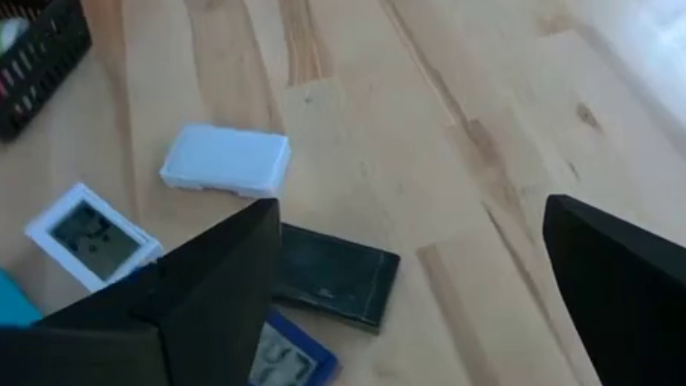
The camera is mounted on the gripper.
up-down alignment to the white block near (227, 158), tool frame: down: 0.046 metres
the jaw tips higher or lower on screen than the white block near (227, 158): lower
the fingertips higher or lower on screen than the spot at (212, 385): higher
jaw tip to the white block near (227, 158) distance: 0.180 metres
